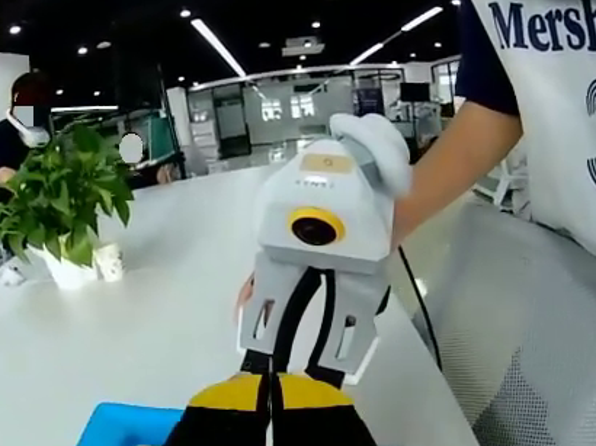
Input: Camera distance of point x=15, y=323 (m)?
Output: 0.396 m
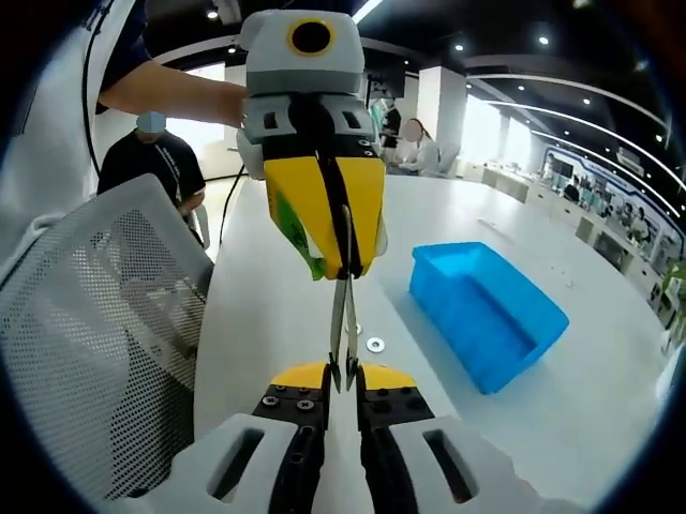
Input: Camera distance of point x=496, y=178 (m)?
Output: 2.422 m
